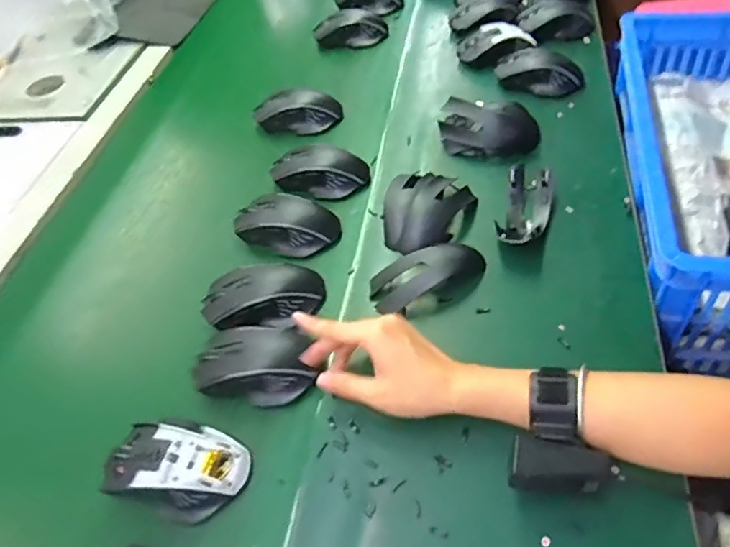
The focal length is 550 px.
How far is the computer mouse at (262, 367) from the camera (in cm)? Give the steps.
Endpoints: (192, 368), (317, 374)
Physical size ≈ 11.3 cm
Size in the image = √((317 - 192)² + (374 - 368)²) = 125 px
Depth = focal length · physical size / size in the image = 550 · 11.3 / 125 = 49.7 cm
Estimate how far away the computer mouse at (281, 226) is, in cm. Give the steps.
Endpoints: (240, 210), (337, 242)
Physical size ≈ 11.5 cm
Size in the image = √((337 - 240)² + (242 - 210)²) = 102 px
Depth = focal length · physical size / size in the image = 550 · 11.5 / 102 = 62.0 cm
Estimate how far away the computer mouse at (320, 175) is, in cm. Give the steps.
Endpoints: (275, 161), (368, 184)
Physical size ≈ 11.7 cm
Size in the image = √((368 - 275)² + (184 - 161)²) = 96 px
Depth = focal length · physical size / size in the image = 550 · 11.7 / 96 = 67.0 cm
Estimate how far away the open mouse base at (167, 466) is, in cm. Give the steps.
Endpoints: (115, 447), (239, 494)
Physical size ≈ 10.7 cm
Size in the image = √((239 - 115)² + (494 - 447)²) = 133 px
Depth = focal length · physical size / size in the image = 550 · 10.7 / 133 = 44.2 cm
